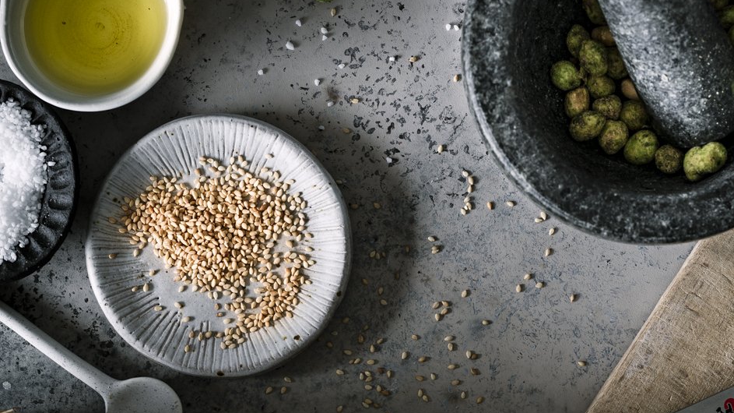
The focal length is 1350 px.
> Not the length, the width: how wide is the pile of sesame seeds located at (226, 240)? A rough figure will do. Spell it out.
one hundred six millimetres
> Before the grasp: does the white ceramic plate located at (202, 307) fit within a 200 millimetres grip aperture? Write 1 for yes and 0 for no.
1
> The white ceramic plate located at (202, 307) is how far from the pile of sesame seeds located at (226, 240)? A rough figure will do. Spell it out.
forty-one millimetres
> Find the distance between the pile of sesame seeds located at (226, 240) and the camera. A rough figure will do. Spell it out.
seven hundred forty-four millimetres
